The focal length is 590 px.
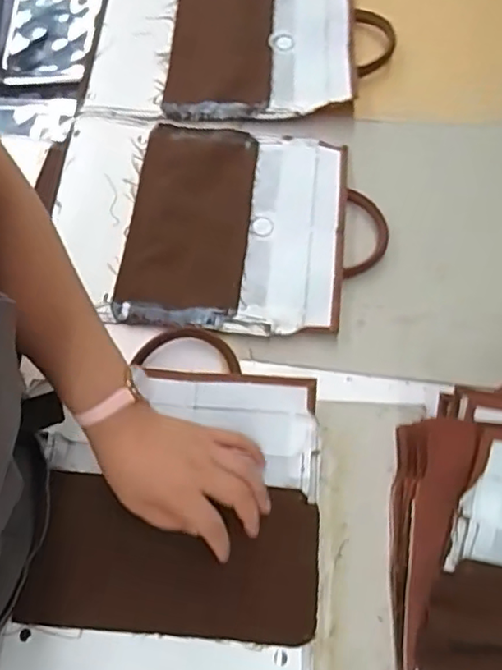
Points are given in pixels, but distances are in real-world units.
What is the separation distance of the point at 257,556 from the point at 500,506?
7.43 inches

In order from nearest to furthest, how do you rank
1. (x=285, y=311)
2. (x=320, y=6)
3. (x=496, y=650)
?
(x=496, y=650) < (x=285, y=311) < (x=320, y=6)

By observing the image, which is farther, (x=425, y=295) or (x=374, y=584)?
(x=425, y=295)

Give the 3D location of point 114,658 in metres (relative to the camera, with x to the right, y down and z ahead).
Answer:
(-0.106, 0.252, 0.442)

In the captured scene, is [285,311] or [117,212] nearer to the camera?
[285,311]

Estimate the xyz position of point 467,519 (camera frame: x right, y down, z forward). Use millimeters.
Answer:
(157, 135, 431)

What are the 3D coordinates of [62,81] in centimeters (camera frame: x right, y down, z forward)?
(-35.7, -47.6, 112.1)

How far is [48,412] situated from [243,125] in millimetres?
402

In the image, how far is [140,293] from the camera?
1.993 feet

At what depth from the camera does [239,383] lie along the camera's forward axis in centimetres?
52.9

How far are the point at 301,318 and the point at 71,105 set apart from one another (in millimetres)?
712

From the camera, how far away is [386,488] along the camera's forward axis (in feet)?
1.687

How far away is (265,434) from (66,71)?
35.88 inches

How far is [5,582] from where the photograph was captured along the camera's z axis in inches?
14.53

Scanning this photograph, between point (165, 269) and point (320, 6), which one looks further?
point (320, 6)

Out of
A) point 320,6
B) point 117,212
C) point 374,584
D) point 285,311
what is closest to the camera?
point 374,584

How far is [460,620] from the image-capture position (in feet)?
1.389

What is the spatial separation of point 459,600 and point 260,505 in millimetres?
160

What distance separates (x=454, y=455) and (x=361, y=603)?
0.146 m

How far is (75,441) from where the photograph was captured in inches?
20.01

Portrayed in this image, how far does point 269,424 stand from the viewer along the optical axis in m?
0.516

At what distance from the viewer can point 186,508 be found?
438 mm

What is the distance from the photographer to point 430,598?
432 millimetres
